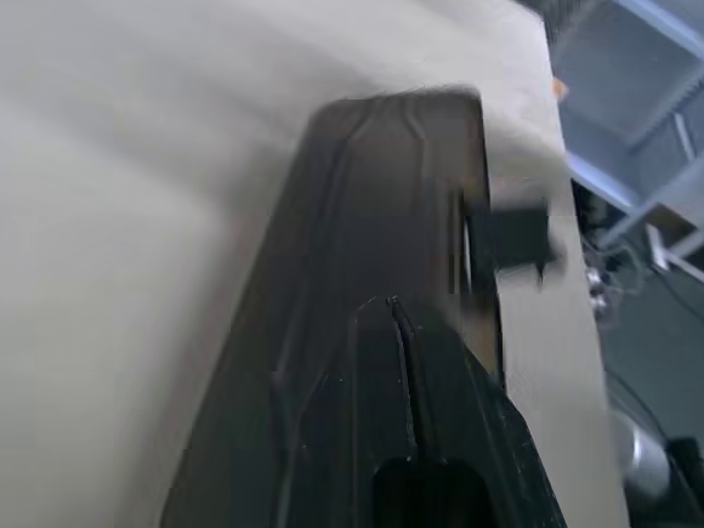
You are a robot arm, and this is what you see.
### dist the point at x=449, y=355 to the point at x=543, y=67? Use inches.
21 inches

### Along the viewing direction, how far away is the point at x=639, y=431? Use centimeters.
39 centimeters

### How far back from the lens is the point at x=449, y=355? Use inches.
3 inches

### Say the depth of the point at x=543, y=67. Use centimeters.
51 centimeters

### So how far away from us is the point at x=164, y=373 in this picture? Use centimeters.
15 centimeters

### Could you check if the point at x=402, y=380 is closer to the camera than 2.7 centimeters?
No

